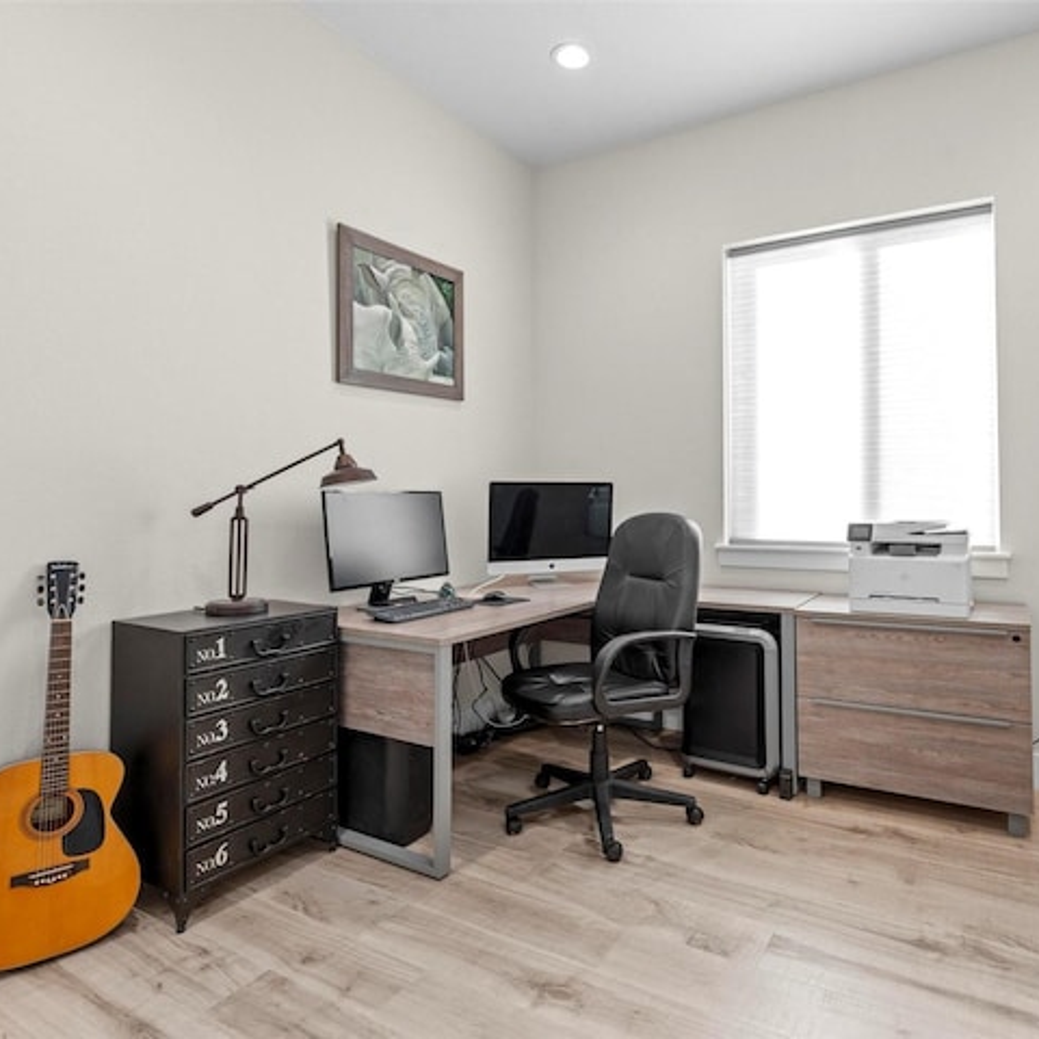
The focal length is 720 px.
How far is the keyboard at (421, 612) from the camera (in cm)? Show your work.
Edge pixels: (369, 615), (474, 604)
Real size ~ 37.5 cm
Size in pixels = sqrt((474 - 369)**2 + (615 - 604)**2) = 106 px
Depth = focal length * real size / size in pixels = 720 * 37.5 / 106 = 254.7 cm
